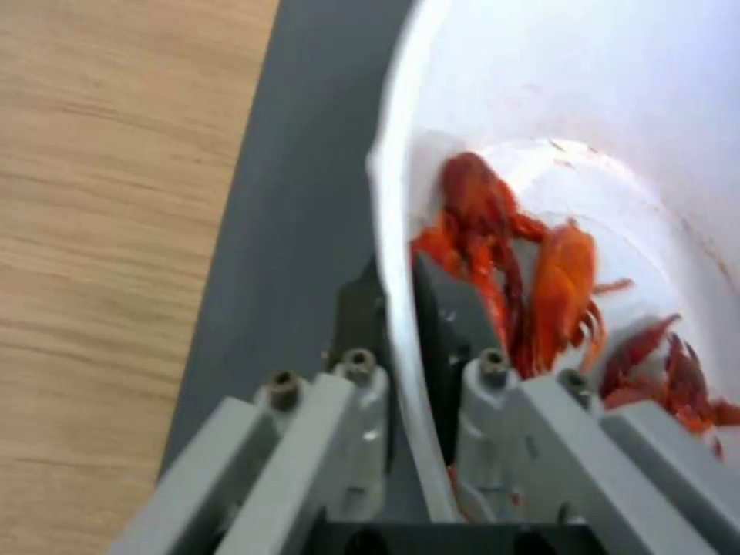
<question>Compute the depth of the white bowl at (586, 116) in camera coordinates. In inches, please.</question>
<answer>About 8.2 inches.</answer>
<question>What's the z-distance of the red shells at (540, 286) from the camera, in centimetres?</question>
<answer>About 17.8 centimetres.</answer>
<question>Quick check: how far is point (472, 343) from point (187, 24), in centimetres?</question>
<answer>About 24.3 centimetres.</answer>
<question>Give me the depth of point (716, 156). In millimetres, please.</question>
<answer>About 191 millimetres.</answer>
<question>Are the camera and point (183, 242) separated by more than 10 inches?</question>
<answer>No.</answer>
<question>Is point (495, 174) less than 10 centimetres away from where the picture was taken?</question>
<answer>No.</answer>
